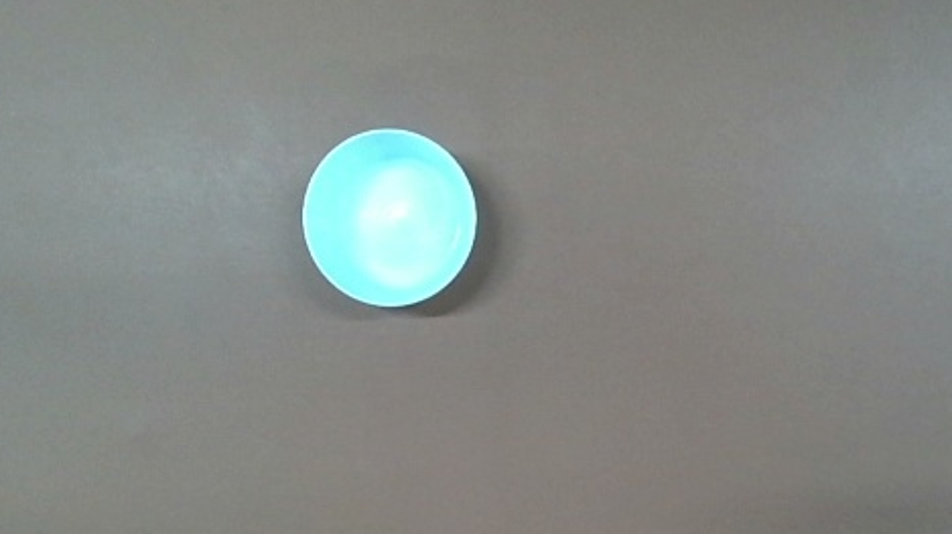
### From the camera, how far is the blue bowl?
57 cm.

### Check whether the width of the blue bowl is under 25 cm.
Yes.

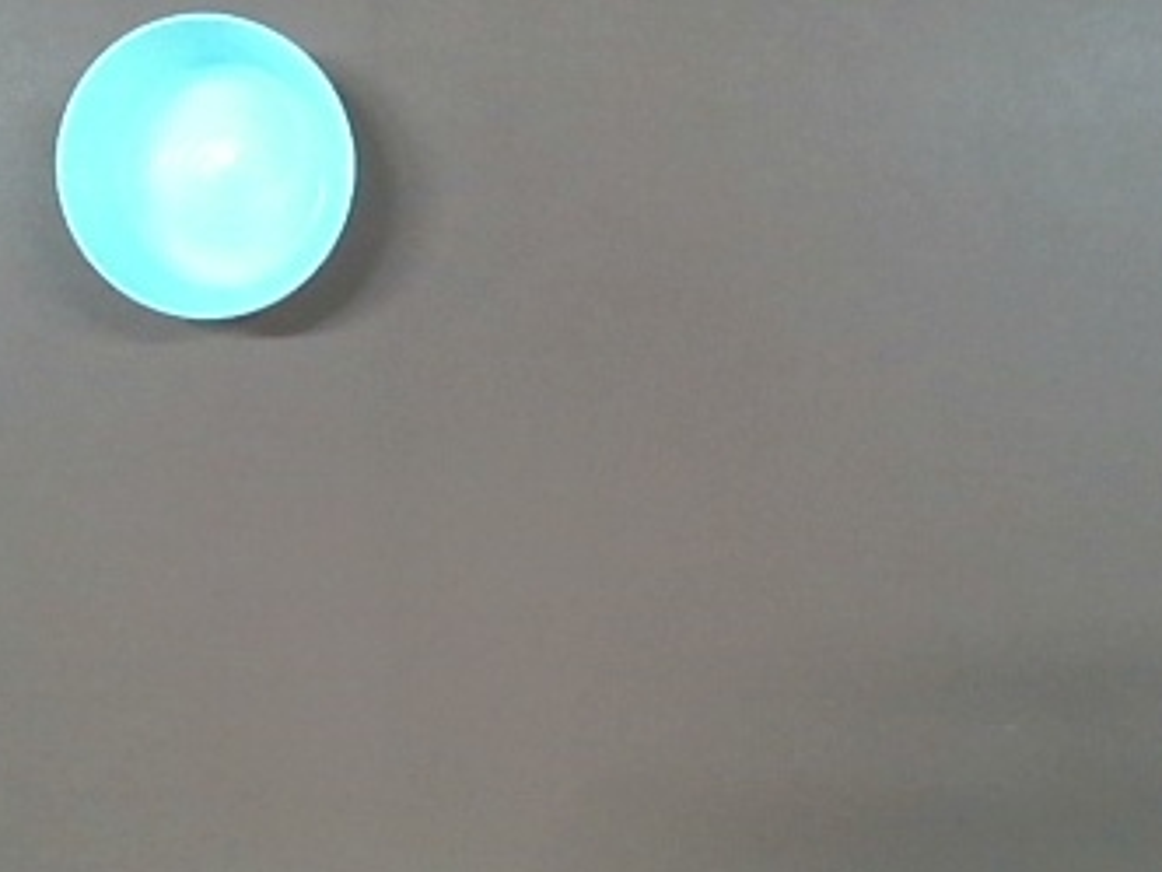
### From the camera, how far is the blue bowl?
57 cm.

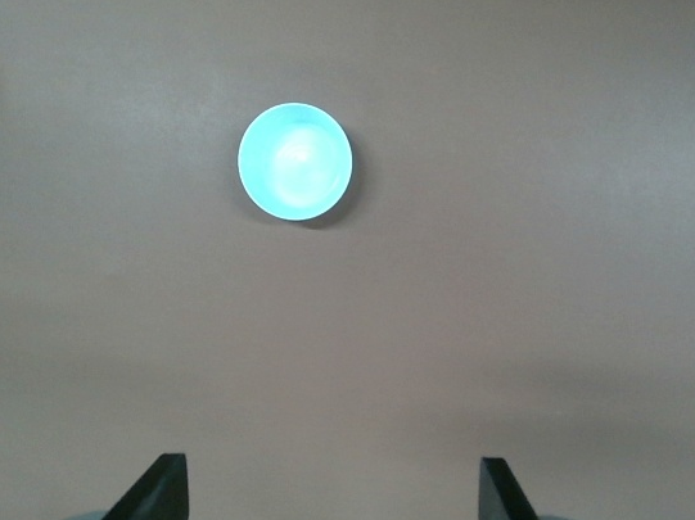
### From the camera, how far is the blue bowl?
55 cm.

